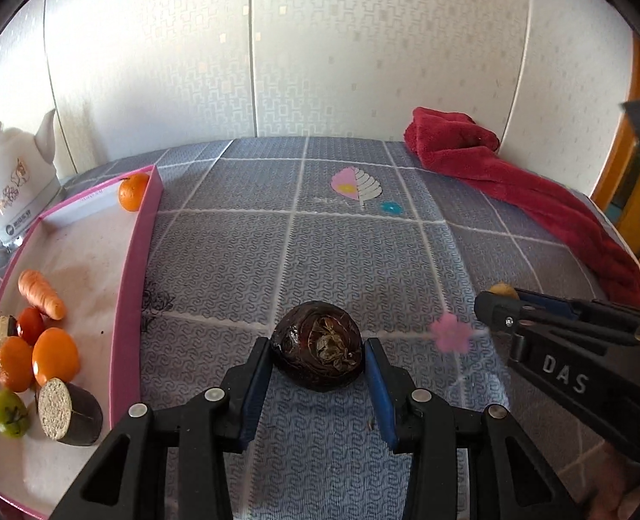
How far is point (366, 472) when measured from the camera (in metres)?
0.086

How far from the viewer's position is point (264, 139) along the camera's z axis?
327 millimetres

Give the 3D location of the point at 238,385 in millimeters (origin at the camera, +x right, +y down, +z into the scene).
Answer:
(-27, 42, 78)

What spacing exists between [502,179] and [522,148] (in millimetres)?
214

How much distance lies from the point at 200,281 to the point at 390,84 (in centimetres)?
32.9

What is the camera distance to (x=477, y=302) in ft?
0.438

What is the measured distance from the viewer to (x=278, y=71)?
0.277 m

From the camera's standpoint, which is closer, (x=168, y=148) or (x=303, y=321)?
(x=303, y=321)

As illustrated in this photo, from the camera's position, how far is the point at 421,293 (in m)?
0.157

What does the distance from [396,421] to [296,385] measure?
0.203 ft

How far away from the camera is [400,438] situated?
0.194 feet

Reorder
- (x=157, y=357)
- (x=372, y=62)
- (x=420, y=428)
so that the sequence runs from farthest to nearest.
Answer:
(x=372, y=62) → (x=157, y=357) → (x=420, y=428)

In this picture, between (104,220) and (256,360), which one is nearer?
(256,360)

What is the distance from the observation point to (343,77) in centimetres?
28.5

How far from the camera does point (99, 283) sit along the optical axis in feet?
0.488

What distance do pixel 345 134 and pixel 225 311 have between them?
1.001ft

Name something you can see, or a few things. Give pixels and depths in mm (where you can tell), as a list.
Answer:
- checked tablecloth [340,242]: 186 mm
- white floral kettle [14,182]

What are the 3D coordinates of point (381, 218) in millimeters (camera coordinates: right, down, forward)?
(49, -34, 208)
